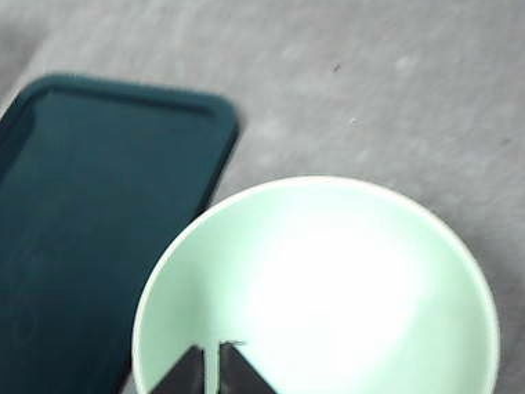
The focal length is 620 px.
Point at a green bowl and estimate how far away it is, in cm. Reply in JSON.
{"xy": [350, 293], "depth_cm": 30.3}
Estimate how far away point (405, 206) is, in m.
0.262
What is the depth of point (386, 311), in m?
0.287
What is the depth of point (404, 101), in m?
0.354
